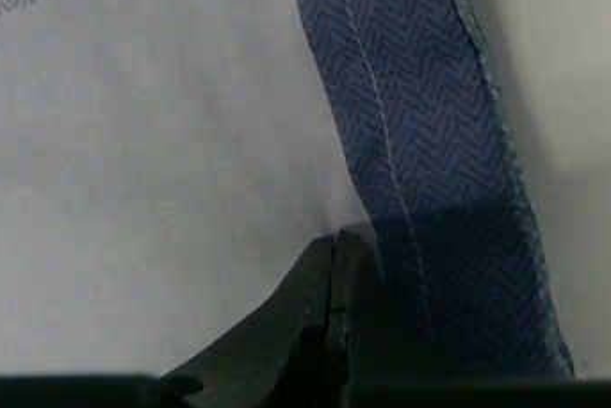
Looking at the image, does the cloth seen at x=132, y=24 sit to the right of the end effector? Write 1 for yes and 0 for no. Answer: 0
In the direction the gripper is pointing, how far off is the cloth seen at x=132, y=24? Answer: The axial distance from the jaws to the cloth seen at x=132, y=24 is 35 millimetres.
